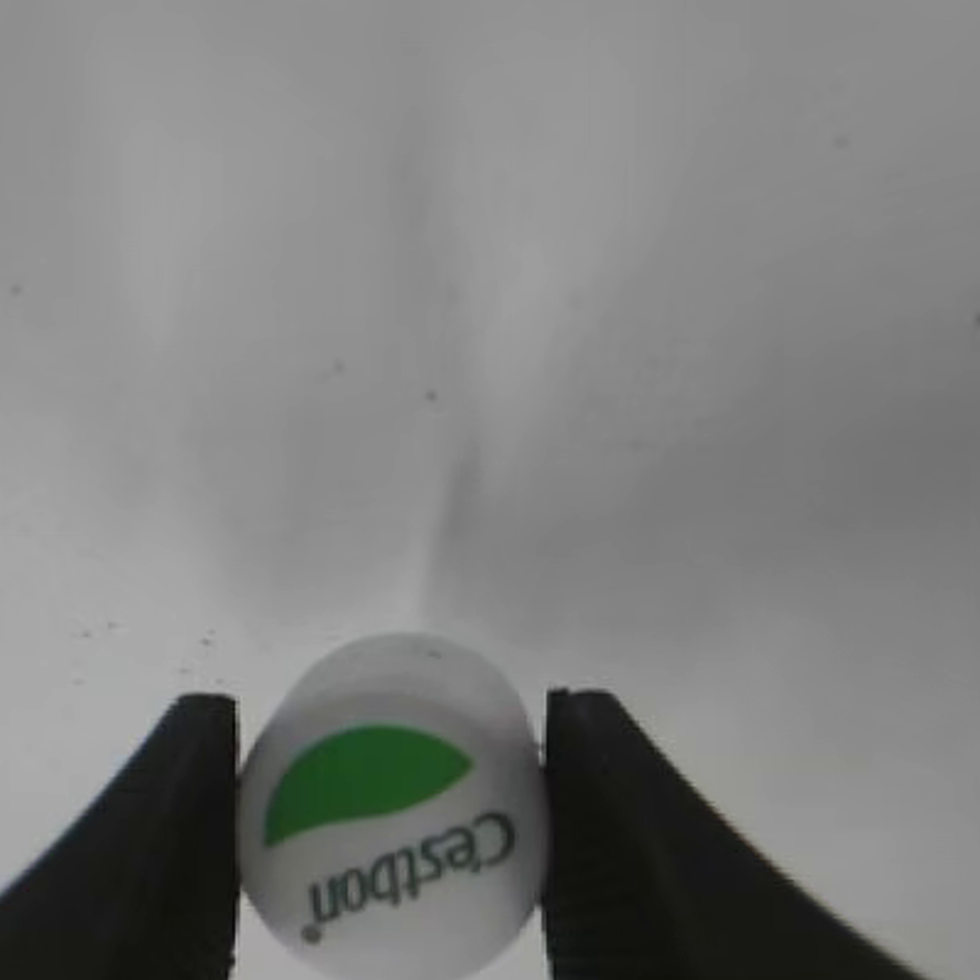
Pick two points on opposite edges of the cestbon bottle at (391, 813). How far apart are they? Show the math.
Real size ≈ 2.7 cm
Edge pixels: (238, 813), (545, 813)
Size in the image = 545 − 238 = 307 px
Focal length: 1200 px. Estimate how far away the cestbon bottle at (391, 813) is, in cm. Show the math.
Depth = focal length × real size ÷ size in the image = 1200 × 2.7 ÷ 307 = 10.6 cm
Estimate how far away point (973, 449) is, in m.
0.121
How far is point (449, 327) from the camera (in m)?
0.119
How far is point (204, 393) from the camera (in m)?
0.123
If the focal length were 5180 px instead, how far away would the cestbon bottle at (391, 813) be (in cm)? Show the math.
Depth = focal length × real size ÷ size in the image = 5180 × 2.7 ÷ 307 = 45.6 cm
